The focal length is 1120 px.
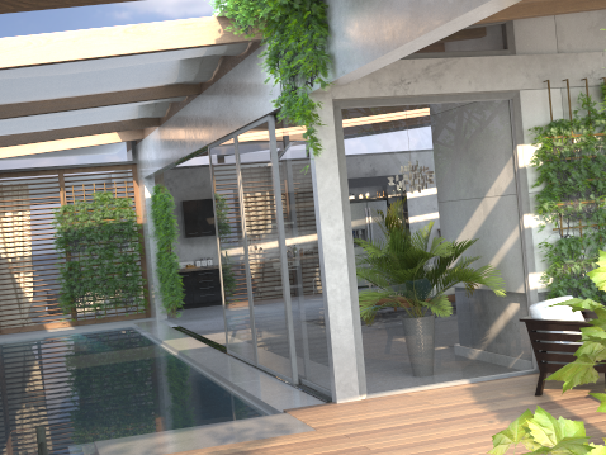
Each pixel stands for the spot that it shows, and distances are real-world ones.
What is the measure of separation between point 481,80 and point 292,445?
12.9 ft

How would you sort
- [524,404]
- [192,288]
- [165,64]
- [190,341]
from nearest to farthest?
[524,404], [165,64], [190,341], [192,288]

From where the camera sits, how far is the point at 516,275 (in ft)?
33.9

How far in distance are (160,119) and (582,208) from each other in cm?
1025

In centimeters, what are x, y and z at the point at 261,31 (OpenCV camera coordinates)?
(-37, -179, 1032)

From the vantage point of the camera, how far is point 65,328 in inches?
875

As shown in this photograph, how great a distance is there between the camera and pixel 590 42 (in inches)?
415

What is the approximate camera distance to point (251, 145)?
12331 millimetres

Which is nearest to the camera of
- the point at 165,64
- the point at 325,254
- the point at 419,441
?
the point at 419,441

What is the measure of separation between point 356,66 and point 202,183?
16.7 metres

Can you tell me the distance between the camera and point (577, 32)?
1051 cm

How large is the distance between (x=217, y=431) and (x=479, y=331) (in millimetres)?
2629

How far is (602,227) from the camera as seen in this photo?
33.9 feet

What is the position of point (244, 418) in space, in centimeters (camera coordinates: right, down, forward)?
(-51, 170, 1010)

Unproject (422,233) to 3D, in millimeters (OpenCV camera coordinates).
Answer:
(1082, 58, 10114)

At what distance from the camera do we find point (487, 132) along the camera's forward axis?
33.8ft

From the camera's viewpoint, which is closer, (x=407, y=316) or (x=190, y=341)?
(x=407, y=316)

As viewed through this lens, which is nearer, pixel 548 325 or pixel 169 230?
pixel 548 325

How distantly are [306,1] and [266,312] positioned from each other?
4.35 m

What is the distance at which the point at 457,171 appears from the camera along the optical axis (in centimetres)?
1020

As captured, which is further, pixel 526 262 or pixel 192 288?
pixel 192 288

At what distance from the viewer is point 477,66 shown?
1022cm

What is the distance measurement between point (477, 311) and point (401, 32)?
3.63m
